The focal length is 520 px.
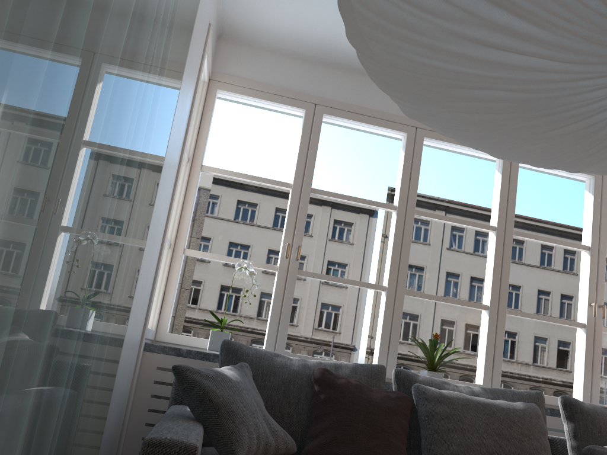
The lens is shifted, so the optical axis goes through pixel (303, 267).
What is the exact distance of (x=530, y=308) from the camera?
48974 millimetres

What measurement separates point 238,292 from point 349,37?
5909cm

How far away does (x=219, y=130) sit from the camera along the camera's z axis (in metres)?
30.3

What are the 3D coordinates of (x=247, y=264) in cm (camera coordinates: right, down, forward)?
(-32, -1, 298)

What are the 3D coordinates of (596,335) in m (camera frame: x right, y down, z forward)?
(1.93, 0.45, 3.45)

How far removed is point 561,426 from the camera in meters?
2.97

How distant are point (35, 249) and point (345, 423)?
5.25 feet

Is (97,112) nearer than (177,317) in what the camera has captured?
Yes

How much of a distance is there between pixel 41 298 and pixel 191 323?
60038 millimetres

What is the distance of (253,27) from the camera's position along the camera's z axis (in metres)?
3.22

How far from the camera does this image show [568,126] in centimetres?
123

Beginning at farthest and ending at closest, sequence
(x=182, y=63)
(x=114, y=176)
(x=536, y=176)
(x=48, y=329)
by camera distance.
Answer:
(x=536, y=176)
(x=182, y=63)
(x=114, y=176)
(x=48, y=329)

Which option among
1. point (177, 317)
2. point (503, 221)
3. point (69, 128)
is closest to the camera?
point (69, 128)

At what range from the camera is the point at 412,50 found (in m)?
1.11

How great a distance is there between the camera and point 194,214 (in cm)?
6029

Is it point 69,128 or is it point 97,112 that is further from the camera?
point 97,112

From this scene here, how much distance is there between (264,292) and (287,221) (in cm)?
5639

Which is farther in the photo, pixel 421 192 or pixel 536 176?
pixel 421 192

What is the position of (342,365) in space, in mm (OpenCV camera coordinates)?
(190, 482, 2567)

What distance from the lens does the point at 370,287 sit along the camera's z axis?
128 inches

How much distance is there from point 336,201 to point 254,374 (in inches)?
2266

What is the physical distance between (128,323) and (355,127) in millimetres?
37079

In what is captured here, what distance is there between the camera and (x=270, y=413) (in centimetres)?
229
